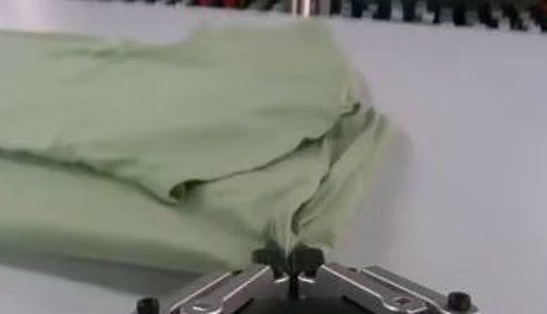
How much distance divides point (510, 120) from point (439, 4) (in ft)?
3.787

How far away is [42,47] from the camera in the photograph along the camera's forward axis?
0.518m

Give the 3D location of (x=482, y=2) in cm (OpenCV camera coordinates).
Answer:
(63.1, -46.8, 141.9)

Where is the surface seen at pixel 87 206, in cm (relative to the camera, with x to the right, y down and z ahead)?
(-11.7, 3.1, 29.8)

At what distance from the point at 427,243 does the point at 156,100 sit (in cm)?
26.1

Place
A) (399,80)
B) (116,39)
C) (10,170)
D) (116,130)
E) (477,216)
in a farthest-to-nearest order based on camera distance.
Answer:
1. (116,39)
2. (399,80)
3. (116,130)
4. (10,170)
5. (477,216)

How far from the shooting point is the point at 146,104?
411mm

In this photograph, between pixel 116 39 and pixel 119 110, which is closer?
pixel 119 110

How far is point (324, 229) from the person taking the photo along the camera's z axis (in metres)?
0.281

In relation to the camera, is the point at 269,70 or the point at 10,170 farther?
the point at 269,70

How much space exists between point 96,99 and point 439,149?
11.59 inches

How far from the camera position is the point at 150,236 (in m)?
0.272

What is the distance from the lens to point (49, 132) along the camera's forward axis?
0.370 meters

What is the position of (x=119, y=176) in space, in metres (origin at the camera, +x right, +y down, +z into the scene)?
(-0.104, 0.013, 0.320)

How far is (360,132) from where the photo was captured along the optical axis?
365 mm

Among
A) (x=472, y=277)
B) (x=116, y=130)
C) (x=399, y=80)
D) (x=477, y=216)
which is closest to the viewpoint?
(x=472, y=277)

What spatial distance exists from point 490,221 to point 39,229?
0.268m

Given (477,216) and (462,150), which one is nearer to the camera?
(477,216)

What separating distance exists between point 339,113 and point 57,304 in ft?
0.794

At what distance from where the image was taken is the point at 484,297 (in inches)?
9.52

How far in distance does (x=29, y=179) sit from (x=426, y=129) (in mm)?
299

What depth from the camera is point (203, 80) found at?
451 millimetres

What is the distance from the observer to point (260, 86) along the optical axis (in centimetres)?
43.4
